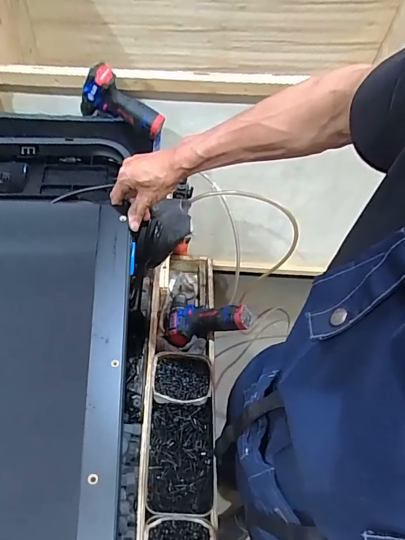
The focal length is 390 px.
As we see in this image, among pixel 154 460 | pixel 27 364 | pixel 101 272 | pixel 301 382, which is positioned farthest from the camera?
pixel 154 460

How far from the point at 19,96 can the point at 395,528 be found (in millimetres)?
1165

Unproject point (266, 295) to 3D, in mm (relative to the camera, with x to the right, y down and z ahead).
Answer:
(230, 134, 1628)

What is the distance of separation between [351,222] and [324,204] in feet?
0.458

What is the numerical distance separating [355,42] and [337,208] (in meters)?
0.630

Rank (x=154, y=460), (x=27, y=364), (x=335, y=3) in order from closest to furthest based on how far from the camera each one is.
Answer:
(x=27, y=364), (x=154, y=460), (x=335, y=3)

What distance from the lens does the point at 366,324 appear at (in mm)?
325

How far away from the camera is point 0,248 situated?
0.565m

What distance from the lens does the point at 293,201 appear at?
1.421 m

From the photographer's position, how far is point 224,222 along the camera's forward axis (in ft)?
4.730

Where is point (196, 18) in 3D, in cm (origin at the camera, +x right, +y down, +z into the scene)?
(-5.3, -81.1, 154.0)

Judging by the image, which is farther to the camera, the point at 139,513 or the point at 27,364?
the point at 139,513

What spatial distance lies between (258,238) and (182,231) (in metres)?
0.807

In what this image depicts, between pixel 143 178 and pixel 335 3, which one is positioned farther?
pixel 335 3

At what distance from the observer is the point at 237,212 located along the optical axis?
1419 millimetres

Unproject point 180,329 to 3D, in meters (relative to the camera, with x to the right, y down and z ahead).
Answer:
(-0.060, 0.150, 0.892)

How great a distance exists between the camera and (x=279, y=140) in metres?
0.534

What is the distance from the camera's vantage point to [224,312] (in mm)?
856

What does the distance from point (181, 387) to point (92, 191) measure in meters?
0.418

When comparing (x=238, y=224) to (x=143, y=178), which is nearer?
(x=143, y=178)

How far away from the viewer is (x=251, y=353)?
1.530m

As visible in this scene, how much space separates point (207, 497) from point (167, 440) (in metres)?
0.128

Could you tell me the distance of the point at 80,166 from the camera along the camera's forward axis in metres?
0.786
